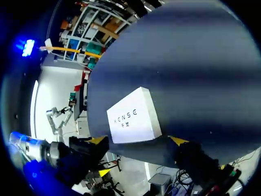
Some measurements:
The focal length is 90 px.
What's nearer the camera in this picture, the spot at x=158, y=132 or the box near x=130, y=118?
the spot at x=158, y=132
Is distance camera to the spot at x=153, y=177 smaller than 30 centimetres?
nope
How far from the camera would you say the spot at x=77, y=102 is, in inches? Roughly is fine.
53 inches
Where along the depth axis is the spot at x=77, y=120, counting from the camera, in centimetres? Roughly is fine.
226 centimetres
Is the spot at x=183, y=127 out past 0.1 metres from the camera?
yep
